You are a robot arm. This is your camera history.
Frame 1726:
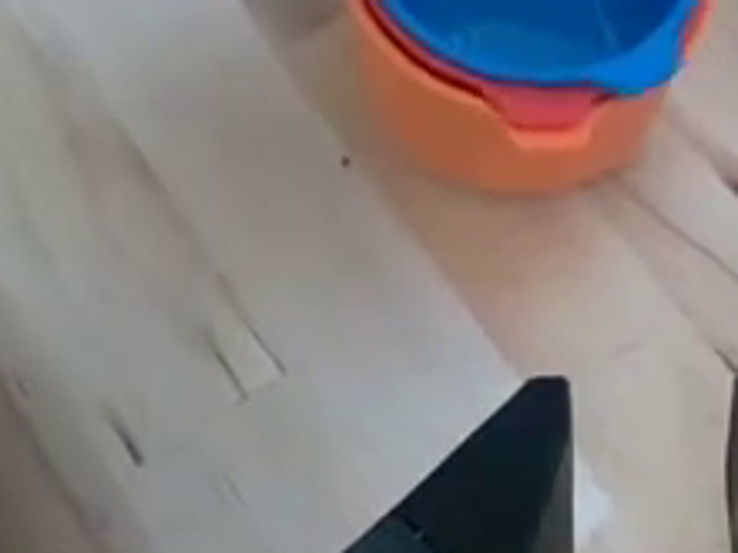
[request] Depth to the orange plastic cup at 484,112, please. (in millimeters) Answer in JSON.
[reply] {"answer_mm": 232}
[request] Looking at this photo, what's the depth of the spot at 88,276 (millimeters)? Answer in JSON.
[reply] {"answer_mm": 274}
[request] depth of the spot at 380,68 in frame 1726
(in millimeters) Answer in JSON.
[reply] {"answer_mm": 250}
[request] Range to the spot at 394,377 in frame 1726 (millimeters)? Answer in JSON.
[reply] {"answer_mm": 262}
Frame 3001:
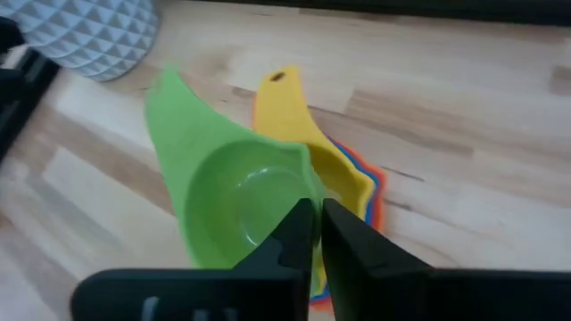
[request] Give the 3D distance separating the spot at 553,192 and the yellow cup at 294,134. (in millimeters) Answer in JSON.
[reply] {"answer_mm": 148}
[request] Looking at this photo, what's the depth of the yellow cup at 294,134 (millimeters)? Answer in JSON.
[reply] {"answer_mm": 160}
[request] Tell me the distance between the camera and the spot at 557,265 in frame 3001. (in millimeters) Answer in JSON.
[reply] {"answer_mm": 150}
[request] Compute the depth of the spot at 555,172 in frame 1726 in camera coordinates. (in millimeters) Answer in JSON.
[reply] {"answer_mm": 261}
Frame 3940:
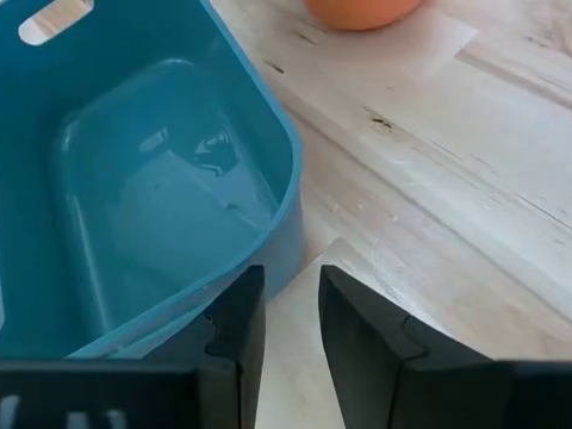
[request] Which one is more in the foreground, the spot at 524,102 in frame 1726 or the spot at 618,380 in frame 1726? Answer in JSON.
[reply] {"answer": "spot at 524,102 in frame 1726"}
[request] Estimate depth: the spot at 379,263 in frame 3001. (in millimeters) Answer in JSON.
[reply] {"answer_mm": 61}
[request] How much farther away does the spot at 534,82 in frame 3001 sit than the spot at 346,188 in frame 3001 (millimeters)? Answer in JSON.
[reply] {"answer_mm": 37}
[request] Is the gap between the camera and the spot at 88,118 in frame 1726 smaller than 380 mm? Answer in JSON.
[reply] {"answer": true}
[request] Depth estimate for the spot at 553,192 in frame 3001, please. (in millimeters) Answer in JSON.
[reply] {"answer_mm": 160}
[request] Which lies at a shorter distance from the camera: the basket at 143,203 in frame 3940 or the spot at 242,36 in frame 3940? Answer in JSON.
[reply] {"answer": "basket at 143,203 in frame 3940"}
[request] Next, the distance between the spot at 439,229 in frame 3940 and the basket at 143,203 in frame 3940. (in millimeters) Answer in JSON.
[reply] {"answer_mm": 158}
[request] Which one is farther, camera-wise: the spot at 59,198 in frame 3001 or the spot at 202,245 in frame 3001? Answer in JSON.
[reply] {"answer": "spot at 59,198 in frame 3001"}
